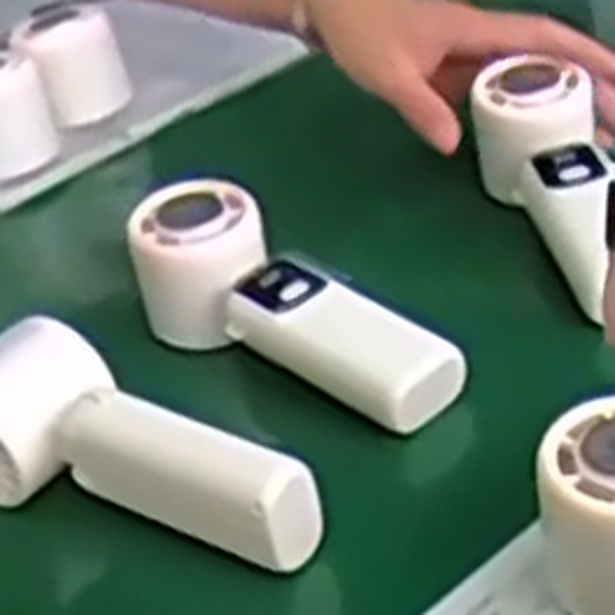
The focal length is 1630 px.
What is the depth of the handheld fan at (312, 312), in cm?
67.2
